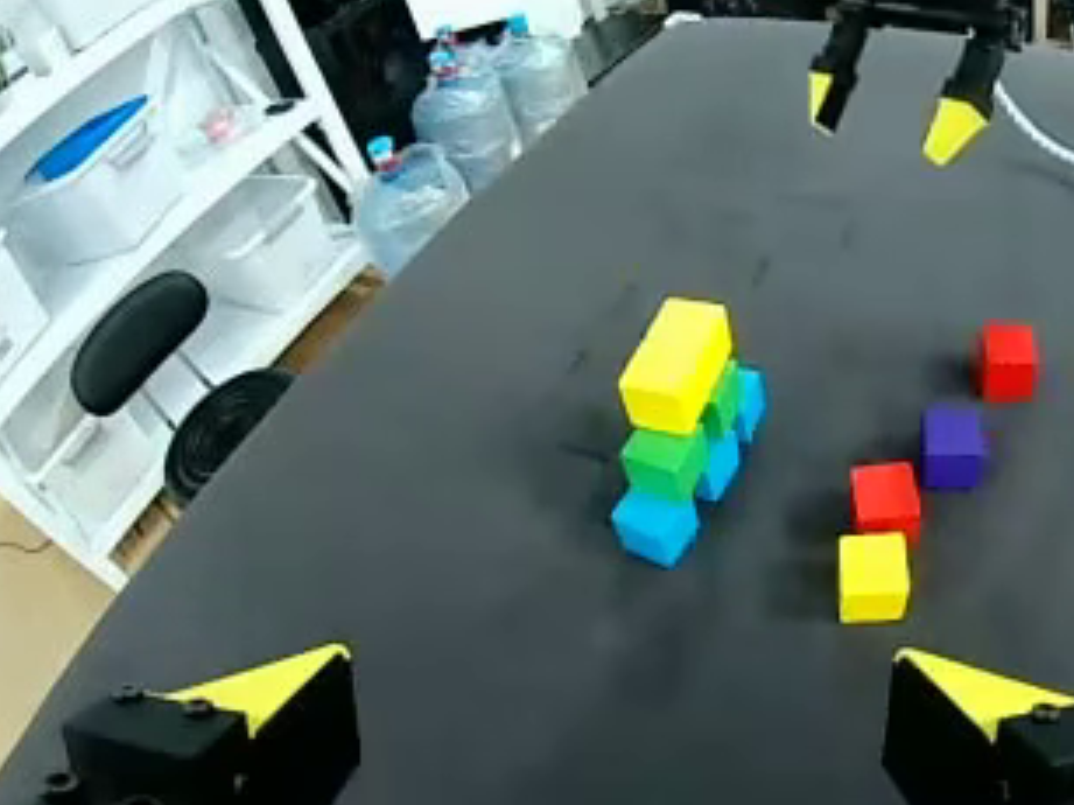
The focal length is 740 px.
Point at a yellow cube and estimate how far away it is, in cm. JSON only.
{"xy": [666, 383], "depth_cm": 32.8}
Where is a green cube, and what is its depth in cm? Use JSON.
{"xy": [666, 463], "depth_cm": 33.6}
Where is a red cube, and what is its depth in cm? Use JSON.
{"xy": [883, 488], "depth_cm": 33.2}
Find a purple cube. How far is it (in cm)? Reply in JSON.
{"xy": [953, 460], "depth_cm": 33.5}
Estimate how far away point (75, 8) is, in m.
1.016
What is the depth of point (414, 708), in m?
0.340
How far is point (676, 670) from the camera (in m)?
0.328
